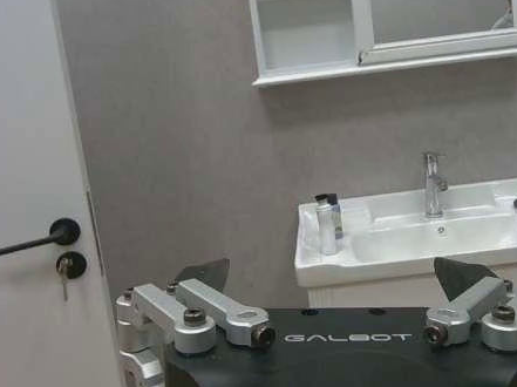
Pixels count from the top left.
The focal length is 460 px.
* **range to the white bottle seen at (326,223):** 110.0 cm
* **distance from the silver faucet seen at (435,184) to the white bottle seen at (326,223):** 38.8 cm
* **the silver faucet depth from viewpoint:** 130.9 cm
